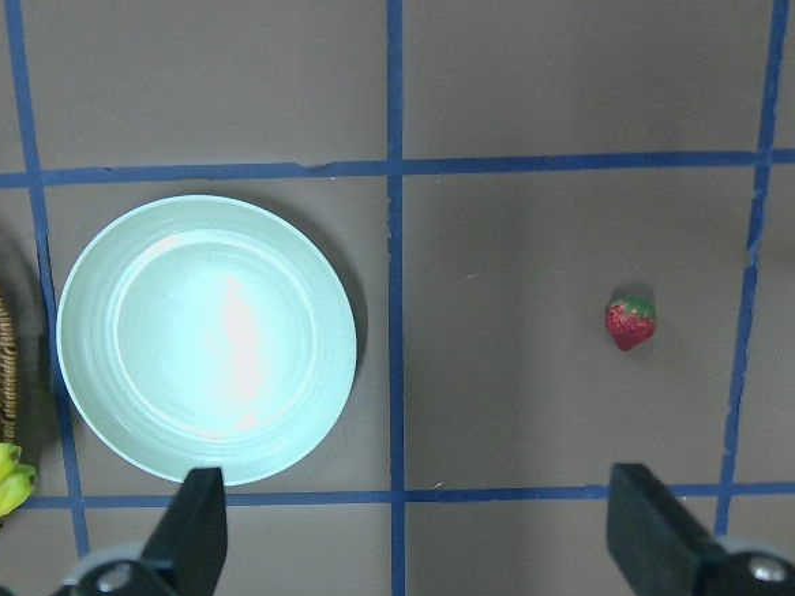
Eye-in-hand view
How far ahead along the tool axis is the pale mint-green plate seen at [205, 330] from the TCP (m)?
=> 0.275
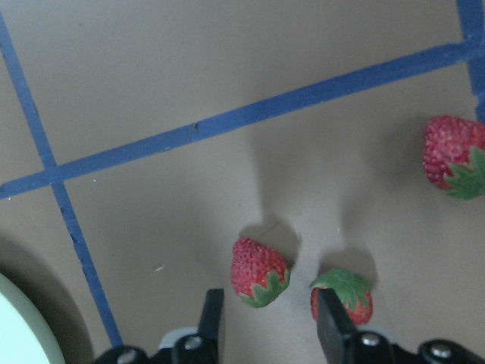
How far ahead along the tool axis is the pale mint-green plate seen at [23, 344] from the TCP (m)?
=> 0.074
